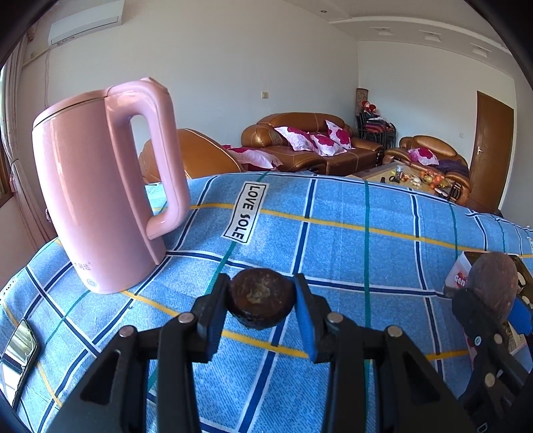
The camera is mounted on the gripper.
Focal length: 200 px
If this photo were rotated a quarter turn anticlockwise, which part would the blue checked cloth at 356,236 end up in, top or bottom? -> Top
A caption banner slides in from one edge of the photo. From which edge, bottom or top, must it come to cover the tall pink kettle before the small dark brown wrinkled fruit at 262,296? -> Top
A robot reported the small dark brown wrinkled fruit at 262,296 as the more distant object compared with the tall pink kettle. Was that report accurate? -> No
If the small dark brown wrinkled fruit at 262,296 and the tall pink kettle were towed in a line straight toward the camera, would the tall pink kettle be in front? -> No
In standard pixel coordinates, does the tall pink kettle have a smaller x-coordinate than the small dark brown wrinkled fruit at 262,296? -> Yes
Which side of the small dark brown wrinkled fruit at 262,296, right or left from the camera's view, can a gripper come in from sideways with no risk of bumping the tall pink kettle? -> Right
